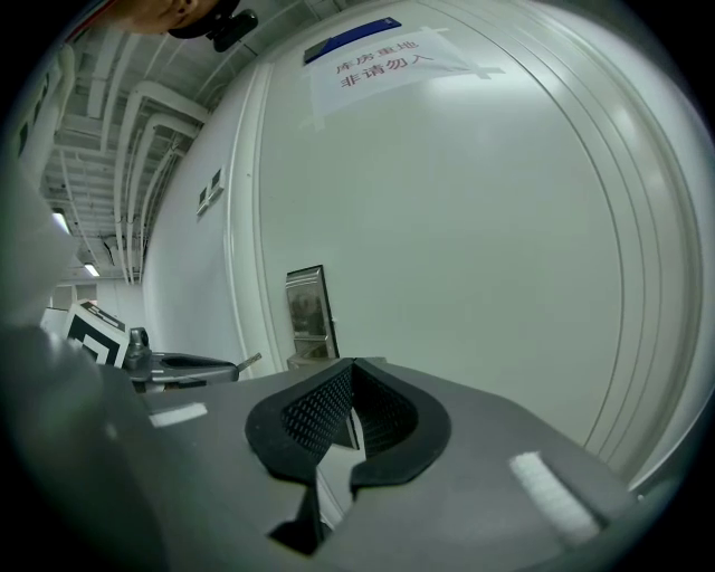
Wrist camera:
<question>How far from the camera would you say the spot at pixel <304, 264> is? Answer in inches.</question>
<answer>9.7 inches</answer>
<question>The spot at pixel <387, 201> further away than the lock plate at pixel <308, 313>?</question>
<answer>Nope</answer>
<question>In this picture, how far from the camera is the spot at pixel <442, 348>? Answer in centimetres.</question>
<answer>18.0 centimetres</answer>
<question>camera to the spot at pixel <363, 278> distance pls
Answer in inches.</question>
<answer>8.3 inches</answer>
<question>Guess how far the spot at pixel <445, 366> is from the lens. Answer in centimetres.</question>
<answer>17.9 centimetres</answer>
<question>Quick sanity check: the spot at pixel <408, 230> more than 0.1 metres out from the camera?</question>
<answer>Yep</answer>
